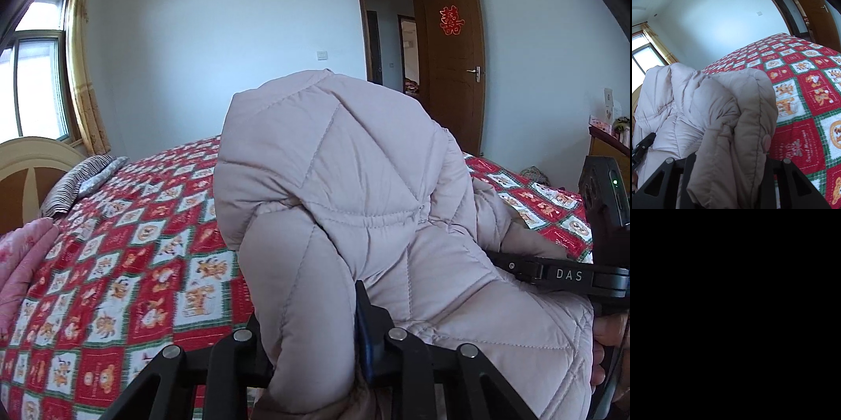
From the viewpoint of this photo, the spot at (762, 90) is 97 millimetres away.
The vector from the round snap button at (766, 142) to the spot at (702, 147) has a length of 53 millimetres.
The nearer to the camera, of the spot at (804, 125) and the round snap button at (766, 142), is the round snap button at (766, 142).
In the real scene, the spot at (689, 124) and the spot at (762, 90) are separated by 95 millimetres, point to point.
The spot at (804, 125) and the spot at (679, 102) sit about 204 millimetres from each other.
